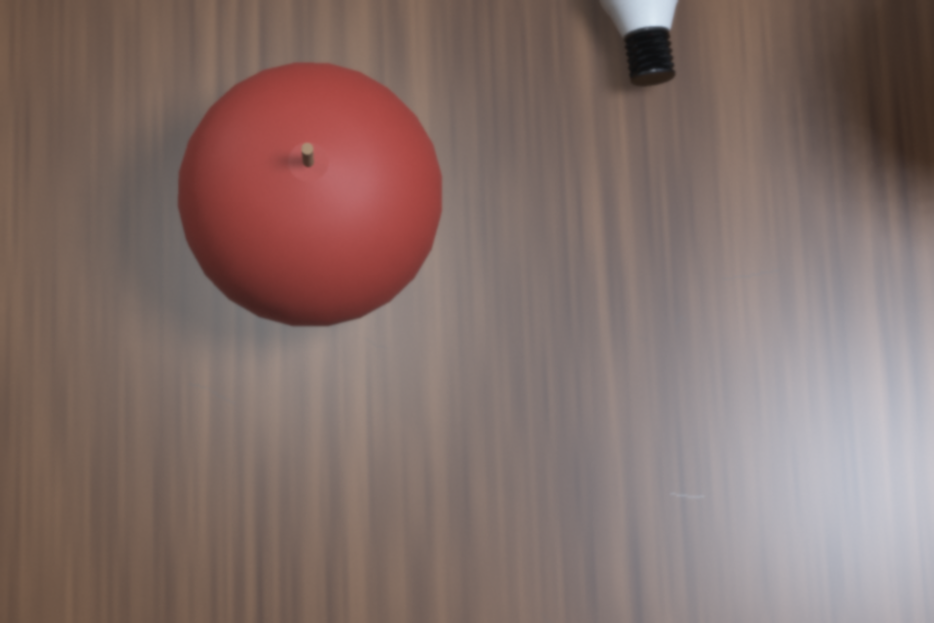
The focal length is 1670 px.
The surface at (699, 64) lies at roughly 43.5 cm from the camera.
distance from the surface at (190, 124) to the surface at (813, 316) is roughly 16.5 cm
Of the surface at (303, 141) and the surface at (813, 316), the camera is closer to the surface at (303, 141).
The surface at (248, 152) has a depth from the camera of 36.5 cm.
Relative to the camera, the surface at (331, 312) sits at a depth of 37.9 cm.
The z-distance from the camera to the surface at (133, 423) is 40.7 cm.
Taking depth into account, the surface at (699, 64) and the surface at (303, 141) are 12.2 cm apart.
The distance from the camera to the surface at (190, 124) is 42.2 cm.
